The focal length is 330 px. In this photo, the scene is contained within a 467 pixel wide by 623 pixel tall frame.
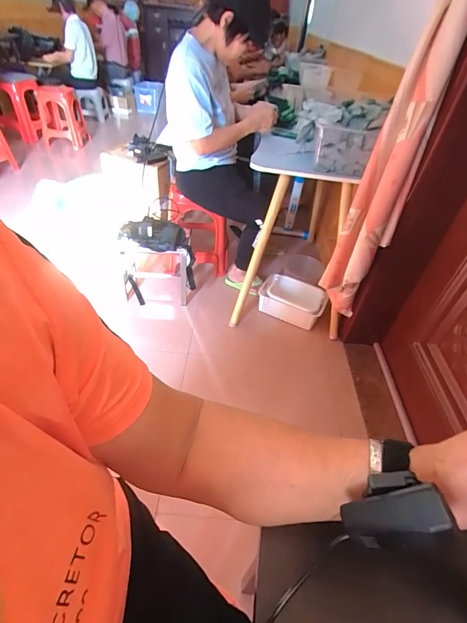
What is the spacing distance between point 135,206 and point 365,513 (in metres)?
1.818

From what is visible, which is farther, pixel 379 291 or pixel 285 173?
pixel 379 291

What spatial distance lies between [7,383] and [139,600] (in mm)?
385

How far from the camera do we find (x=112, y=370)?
0.784 feet

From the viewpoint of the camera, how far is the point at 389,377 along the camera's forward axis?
1.550m

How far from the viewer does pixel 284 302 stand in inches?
60.44

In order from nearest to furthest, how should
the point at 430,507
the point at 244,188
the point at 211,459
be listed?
the point at 430,507
the point at 211,459
the point at 244,188

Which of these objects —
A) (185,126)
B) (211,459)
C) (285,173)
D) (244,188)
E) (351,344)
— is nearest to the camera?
(211,459)

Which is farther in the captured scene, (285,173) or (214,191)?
(214,191)

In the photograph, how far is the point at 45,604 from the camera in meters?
0.195

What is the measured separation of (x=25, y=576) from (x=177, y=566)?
1.071 feet

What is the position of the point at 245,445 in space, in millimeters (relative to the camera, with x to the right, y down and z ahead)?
(11, 119, 291)

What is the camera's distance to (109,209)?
6.302ft

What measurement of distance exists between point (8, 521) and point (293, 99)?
228.4 centimetres

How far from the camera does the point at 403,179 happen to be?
3.464 feet

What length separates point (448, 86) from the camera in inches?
33.65

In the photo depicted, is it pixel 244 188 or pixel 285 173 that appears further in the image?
pixel 244 188

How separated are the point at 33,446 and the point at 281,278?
5.044 feet

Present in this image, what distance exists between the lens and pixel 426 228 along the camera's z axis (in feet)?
3.770

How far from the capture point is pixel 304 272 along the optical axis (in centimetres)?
189.1

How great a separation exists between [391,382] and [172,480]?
1490 mm

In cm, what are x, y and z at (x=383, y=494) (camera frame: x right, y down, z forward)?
(10.7, 13.0, 23.2)

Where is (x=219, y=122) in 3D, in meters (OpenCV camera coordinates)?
(-0.052, -0.709, 1.228)
